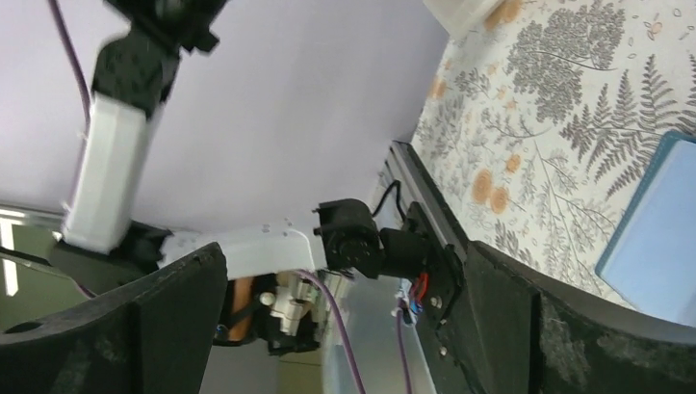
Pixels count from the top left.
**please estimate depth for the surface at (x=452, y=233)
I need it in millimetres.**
505

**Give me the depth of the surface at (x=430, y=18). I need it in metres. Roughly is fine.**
0.69

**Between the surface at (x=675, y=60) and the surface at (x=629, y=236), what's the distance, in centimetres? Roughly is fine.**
12

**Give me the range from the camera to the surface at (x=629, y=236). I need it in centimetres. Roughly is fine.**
25

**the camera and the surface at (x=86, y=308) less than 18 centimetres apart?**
yes

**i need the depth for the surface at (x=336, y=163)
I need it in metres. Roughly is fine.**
0.82

